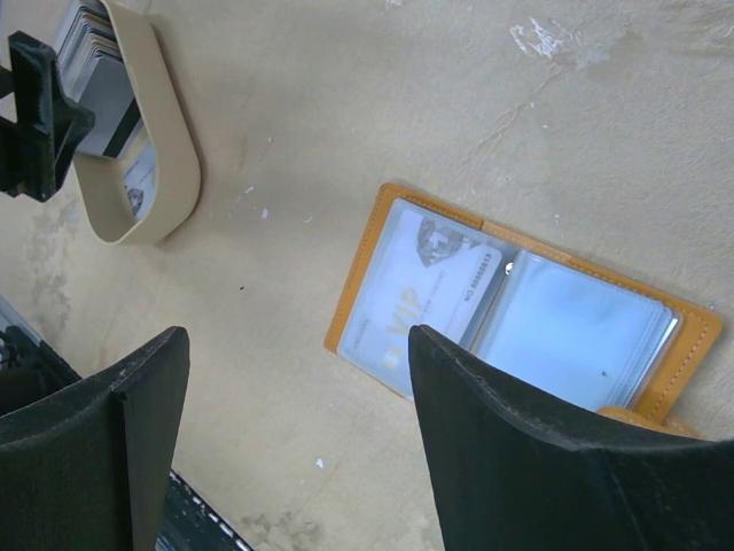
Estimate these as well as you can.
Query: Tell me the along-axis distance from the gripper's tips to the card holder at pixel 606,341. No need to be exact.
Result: 3 cm
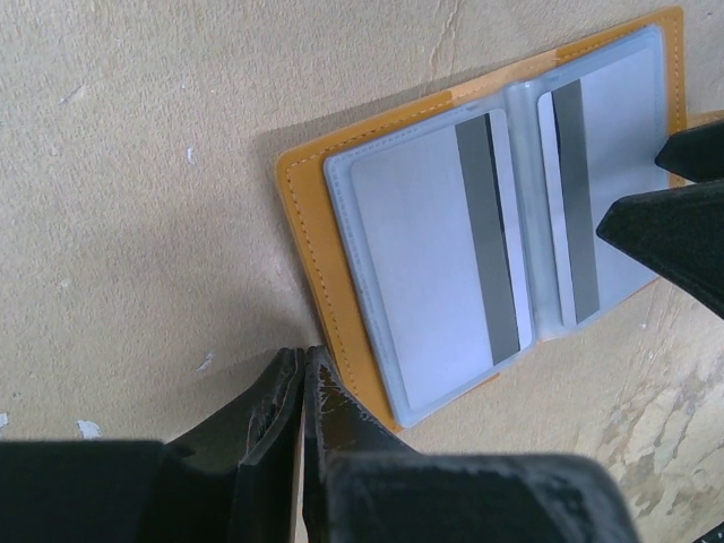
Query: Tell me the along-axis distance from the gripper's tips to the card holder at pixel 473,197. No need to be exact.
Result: 4 cm
